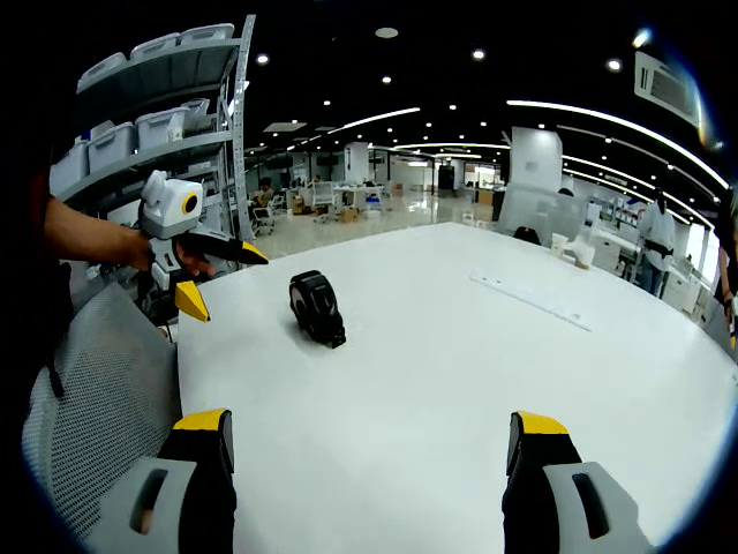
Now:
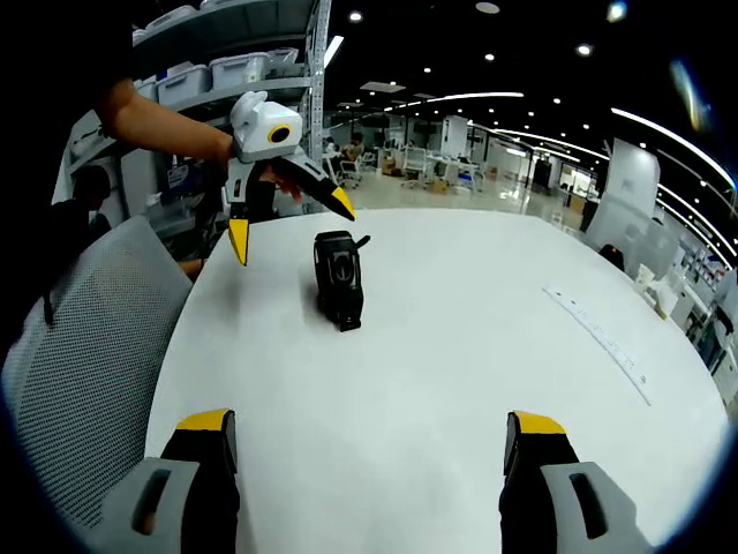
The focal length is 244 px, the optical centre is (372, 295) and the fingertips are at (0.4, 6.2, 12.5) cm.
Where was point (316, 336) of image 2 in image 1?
[313, 357]
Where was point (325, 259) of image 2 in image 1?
[308, 294]
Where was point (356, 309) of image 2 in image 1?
[340, 328]
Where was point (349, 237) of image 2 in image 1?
[319, 274]
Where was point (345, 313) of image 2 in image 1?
[333, 333]
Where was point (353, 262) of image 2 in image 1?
[330, 292]
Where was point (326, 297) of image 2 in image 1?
[315, 324]
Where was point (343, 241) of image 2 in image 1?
[318, 278]
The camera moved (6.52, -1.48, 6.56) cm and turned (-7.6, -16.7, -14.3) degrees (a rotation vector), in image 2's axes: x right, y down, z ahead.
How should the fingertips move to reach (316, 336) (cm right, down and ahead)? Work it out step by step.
Match in image 1: (313, 357)
Lens distortion: small
Corrected for the turn = (313, 357) rotated by (7.6, 16.7, 14.3) degrees = (376, 315)
Parallax in x = 376 - 316 = 60 px
Pixels from centre = 376 - 372 = 4 px
Depth = (focal length × move right - pixels from centre × move ahead) / parallax = (244 × 6.52 - 4 × 6.56) / 60 = (1590.88 - 26.24) / 60 = 1564.64 / 60 = 26.1 cm
Right of the camera ≈ -6.1 cm
Down from the camera ≈ 4.5 cm
Offset = (right, down, depth) - fingertips = (-6.1, 4.5, 26.1) - (0.4, 6.2, 12.5) = (-6.5, -1.7, 13.6) cm
Is that point where the fingertips would close? no
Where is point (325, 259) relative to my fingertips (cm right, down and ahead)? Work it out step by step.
Match in image 1: (308, 294)
Lens distortion: small
Corrected for the turn = (308, 294) rotated by (7.6, 16.7, 14.3) degrees = (386, 255)
Parallax in x = 386 - 325 = 61 px
Pixels from centre = 386 - 372 = 14 px
Depth = (focal length × move right - pixels from centre × move ahead) / parallax = (244 × 6.52 - 14 × 6.56) / 61 = (1590.88 - 91.84) / 61 = 1499.04 / 61 = 24.6 cm
Right of the camera = (x - centre x) × depth / focal length = (325 - 372) × 24.6 / 244 = -4.7 cm
Down from the camera = (y - centre y) × depth / focal length = (259 - 295) × 24.6 / 244 = -3.6 cm
Offset = (right, down, depth) - fingertips = (-4.7, -3.6, 24.6) - (0.4, 6.2, 12.5) = (-5.1, -9.8, 12.1) cm
Is that point where the fingertips would close? no
